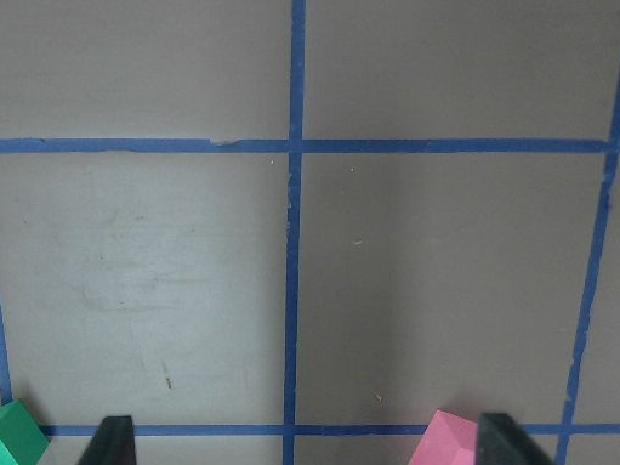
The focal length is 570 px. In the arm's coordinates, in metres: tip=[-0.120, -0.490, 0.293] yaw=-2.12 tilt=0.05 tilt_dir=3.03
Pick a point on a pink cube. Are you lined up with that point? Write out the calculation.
Pink cube: at (441, 464)
Spot straight below the gripper: (278, 245)
Gap right in the picture: about 0.123 m
Gap up in the picture: about -0.167 m
Picture right, in the arm's axes = (cos(yaw), sin(yaw)) = (cos(-2.12), sin(-2.12)) = (-0.522, -0.853)
Picture up, in the arm's axes = (-sin(yaw), cos(yaw)) = (0.853, -0.522)
Move = gap right * picture right + gap up * picture up = 0.123 * (-0.522, -0.853) + (-0.167) * (0.853, -0.522) = (-0.207, -0.018) m
Goal = tip + move = (-0.120, -0.490) + (-0.207, -0.018) = (-0.327, -0.508) m
Length of the move = sqrt((-0.207)^2 + (-0.018)^2) = 0.208 m
Lined up (within 0.02 m)? 0.208 >= 0.02, so no
